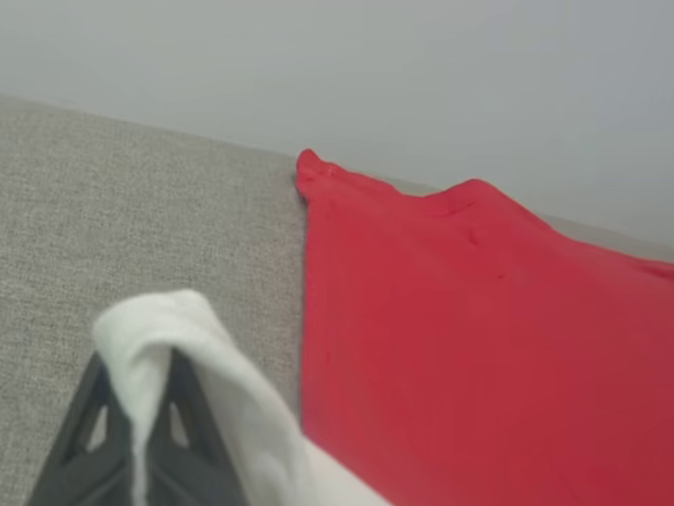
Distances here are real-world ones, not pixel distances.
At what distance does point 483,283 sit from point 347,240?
0.063 m

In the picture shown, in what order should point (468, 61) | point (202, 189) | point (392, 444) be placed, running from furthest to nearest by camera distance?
point (468, 61)
point (202, 189)
point (392, 444)

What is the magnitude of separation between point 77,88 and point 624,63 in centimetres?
43.5

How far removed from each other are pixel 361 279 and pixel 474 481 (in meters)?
0.103

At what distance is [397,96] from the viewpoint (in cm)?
58.0

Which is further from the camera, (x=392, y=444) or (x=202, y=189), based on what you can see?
(x=202, y=189)

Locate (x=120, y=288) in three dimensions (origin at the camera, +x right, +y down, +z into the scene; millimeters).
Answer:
(-76, 12, 228)

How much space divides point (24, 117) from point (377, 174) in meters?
0.341

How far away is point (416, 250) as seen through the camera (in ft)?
1.080

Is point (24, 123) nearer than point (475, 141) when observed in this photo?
Yes

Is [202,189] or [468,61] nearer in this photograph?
[202,189]

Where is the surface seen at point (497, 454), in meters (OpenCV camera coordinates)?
(0.051, 0.066, 0.230)

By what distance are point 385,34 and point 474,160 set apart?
0.461 feet

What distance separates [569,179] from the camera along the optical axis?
2.149 feet

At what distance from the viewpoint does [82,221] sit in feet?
0.849

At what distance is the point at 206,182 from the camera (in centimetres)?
33.3

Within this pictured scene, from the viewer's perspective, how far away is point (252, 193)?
1.110 feet

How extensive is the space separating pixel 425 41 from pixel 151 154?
29.0cm

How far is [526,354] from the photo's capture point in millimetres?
285

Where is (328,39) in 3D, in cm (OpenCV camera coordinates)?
(-0.9, -16.5, 54.4)

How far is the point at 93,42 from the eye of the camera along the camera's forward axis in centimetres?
50.7

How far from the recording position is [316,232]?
1.025ft

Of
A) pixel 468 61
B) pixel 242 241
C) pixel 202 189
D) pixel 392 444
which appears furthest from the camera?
pixel 468 61
